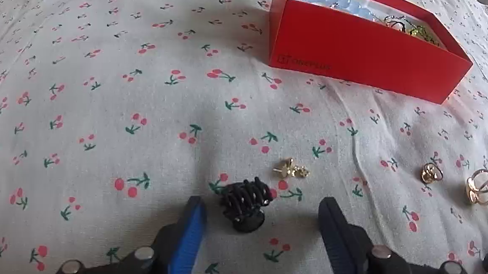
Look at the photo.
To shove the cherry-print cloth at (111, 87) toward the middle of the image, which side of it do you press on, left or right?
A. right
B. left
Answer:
B
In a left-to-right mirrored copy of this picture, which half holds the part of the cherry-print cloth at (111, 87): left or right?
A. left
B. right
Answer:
B
